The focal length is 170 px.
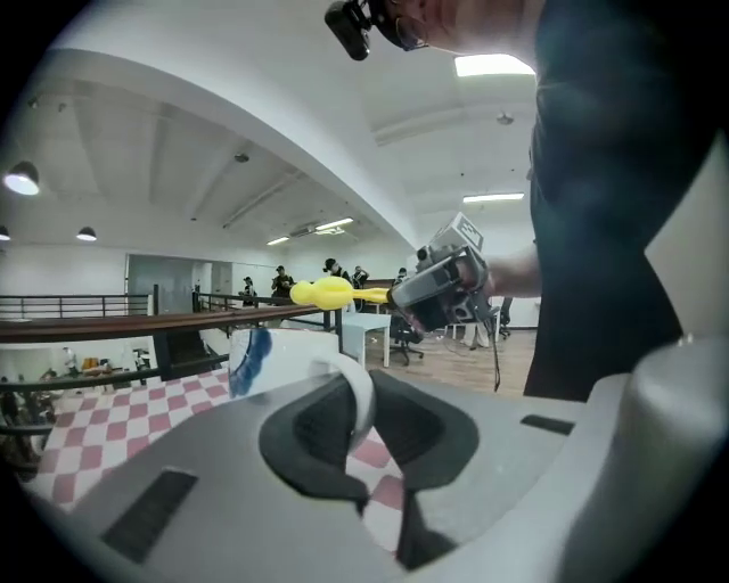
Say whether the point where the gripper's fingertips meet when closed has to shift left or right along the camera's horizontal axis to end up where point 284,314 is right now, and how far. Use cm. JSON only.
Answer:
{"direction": "left", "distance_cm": 47.8}

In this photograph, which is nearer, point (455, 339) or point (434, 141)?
point (434, 141)

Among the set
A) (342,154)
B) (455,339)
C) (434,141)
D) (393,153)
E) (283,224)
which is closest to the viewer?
(342,154)

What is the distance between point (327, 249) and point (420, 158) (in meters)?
3.407

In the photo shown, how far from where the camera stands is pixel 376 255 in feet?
14.031

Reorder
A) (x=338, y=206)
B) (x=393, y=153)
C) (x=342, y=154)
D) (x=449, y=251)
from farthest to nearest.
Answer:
1. (x=338, y=206)
2. (x=393, y=153)
3. (x=342, y=154)
4. (x=449, y=251)

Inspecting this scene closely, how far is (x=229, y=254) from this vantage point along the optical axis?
4167 millimetres

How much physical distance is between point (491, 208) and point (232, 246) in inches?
264.69

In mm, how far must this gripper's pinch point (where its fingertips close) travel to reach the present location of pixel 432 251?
208

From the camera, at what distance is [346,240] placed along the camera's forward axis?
4.612 metres

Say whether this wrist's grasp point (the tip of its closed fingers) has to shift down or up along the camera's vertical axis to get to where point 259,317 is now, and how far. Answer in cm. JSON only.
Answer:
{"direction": "down", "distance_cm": 10.1}

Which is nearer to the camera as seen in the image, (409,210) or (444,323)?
(444,323)

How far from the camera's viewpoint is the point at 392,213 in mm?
2313

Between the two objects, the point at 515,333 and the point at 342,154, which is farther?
the point at 515,333

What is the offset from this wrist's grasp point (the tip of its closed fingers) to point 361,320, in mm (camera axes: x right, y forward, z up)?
(-11, 1733, -294)

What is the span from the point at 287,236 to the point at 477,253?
4790 millimetres

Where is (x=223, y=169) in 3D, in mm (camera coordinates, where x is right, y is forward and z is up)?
(-2403, 2126, 2089)

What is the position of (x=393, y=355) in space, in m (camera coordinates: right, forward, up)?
(0.468, 2.414, -0.996)

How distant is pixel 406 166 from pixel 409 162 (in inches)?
4.28

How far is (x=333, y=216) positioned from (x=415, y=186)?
6.979 feet

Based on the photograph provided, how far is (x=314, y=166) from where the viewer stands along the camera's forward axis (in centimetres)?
110.6

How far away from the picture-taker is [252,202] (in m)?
3.166

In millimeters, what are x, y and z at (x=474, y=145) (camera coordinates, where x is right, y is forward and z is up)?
(1536, 1672, 1966)

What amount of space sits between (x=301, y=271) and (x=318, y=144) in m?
4.498

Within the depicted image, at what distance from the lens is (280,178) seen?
8.519 feet

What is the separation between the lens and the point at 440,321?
0.241m

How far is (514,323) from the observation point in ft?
10.326
